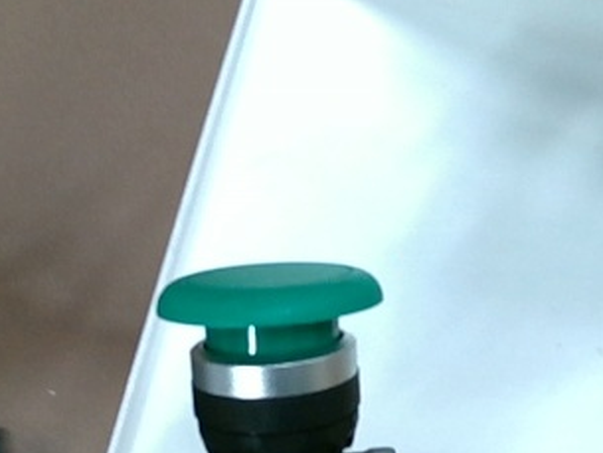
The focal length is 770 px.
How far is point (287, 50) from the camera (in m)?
0.232
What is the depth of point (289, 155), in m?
0.235
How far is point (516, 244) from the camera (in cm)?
23.9
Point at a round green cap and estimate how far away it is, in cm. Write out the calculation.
Location: (271, 313)
Edge pixels: (159, 313), (346, 313)
Apparent span = 346 - 159 = 187 px
Actual span ~ 3.2 cm
Distance from the camera = focal length * actual span / apparent span = 770 * 3.2 / 187 = 13.2 cm
